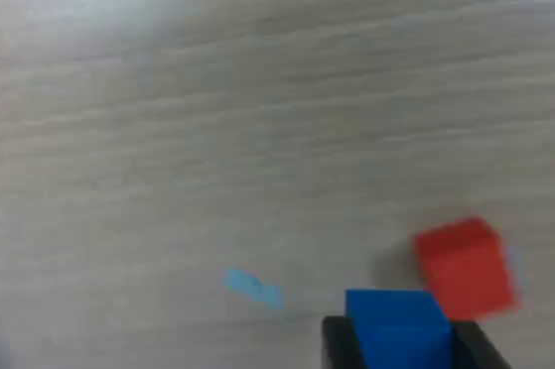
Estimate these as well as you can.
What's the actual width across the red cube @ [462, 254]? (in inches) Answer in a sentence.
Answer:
To fit around the red cube @ [462, 254], the fingers should spread 1.0in.
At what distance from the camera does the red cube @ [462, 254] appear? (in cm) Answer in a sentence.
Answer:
Measured from the camera, the red cube @ [462, 254] is 19.9cm away.
